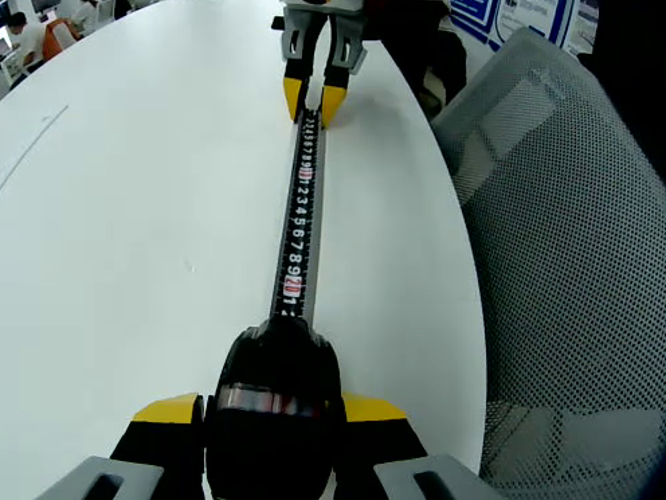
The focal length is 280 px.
Question: Compute the depth of the black case at pixel (274, 407) in camera coordinates.
Answer: 7.3 centimeters.

Question: Of the blade at pixel (301, 214) and point (386, 183), is the latter farther from the camera?
Answer: Yep.

Question: Need to know if point (141, 329) is further from the camera than point (486, 176).
Answer: Nope.

Question: How far is point (206, 160) from me, looking through this camera?
Answer: 23.9 centimeters.

Question: So how far away from us is point (85, 303) in this picture?
Answer: 15.1 centimeters.

Question: What distance separates point (352, 28) from the camera?
Answer: 22.1 centimeters.

Question: What is the Euclidean distance between the black case at pixel (274, 407) and point (141, 329)?
Answer: 13.7 centimeters.

Question: From where this photo was taken, how far away is point (314, 223)?
Answer: 21.8 centimeters.

